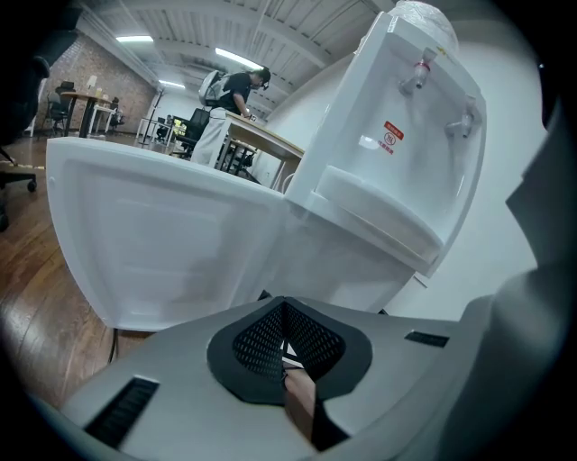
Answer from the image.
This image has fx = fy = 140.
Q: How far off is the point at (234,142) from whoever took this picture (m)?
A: 2.356 m
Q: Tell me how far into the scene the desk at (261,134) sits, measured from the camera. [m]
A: 0.976 m
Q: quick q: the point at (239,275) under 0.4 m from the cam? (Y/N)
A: Y
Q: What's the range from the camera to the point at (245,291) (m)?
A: 0.222 m
